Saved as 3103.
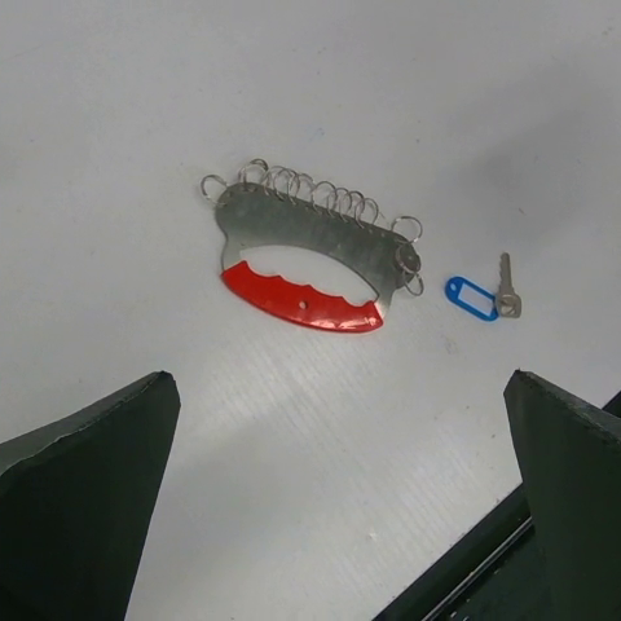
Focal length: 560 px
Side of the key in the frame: right.
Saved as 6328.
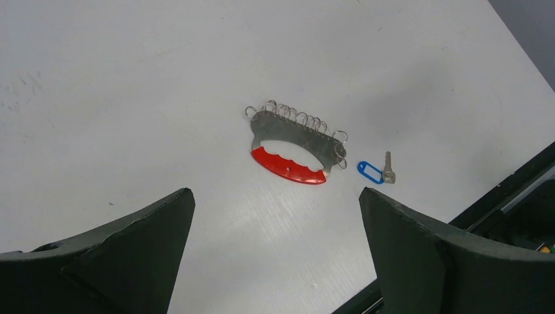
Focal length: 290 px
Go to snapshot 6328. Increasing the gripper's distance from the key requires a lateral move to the left.
